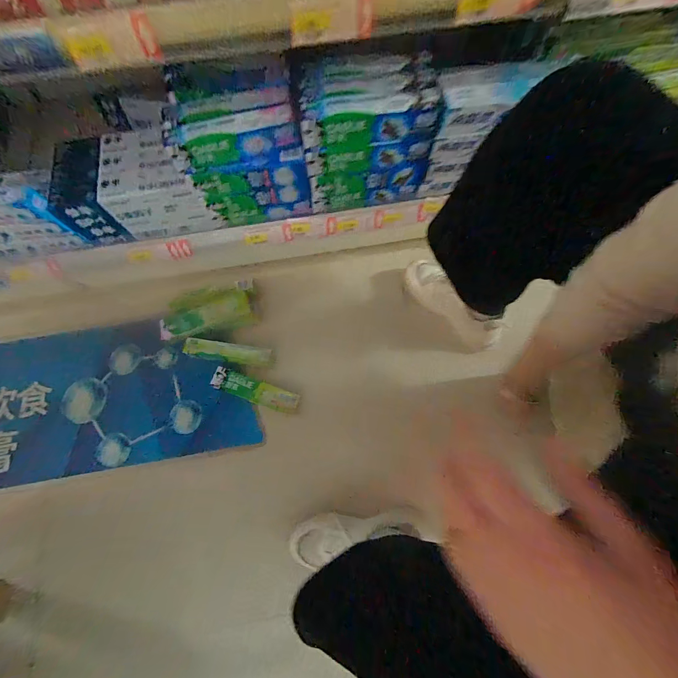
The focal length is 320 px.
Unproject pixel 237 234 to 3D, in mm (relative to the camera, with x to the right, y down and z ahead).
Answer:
(-195, -200, 620)

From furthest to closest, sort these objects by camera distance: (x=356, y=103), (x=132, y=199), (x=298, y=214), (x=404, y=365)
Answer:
1. (x=404, y=365)
2. (x=298, y=214)
3. (x=132, y=199)
4. (x=356, y=103)

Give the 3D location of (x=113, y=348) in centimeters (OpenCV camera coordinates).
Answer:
(-50.4, 2.2, 72.2)

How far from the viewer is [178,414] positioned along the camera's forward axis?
67.7cm

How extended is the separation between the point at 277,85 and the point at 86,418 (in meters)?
0.73

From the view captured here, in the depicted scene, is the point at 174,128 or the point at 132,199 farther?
the point at 132,199

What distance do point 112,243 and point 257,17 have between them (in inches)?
17.41

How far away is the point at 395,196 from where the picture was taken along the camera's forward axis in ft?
1.98

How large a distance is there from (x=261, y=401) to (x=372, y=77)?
1.862ft

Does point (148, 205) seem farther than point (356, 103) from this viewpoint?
Yes

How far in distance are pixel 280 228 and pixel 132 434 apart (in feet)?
1.69

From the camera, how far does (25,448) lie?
0.66m

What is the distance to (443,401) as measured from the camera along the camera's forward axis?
688mm

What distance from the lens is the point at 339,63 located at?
46.7 centimetres

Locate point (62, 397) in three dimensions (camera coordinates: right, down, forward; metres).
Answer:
(-0.599, 0.127, 0.700)

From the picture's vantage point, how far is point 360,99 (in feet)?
1.49

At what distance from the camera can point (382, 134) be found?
1.564ft

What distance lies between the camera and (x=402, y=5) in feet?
1.22

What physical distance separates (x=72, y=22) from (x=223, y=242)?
1.089 feet

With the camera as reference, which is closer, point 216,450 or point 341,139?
point 341,139

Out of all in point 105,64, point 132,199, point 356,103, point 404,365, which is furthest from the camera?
point 404,365

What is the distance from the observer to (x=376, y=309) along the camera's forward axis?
761 millimetres

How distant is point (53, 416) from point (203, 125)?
66.6 centimetres
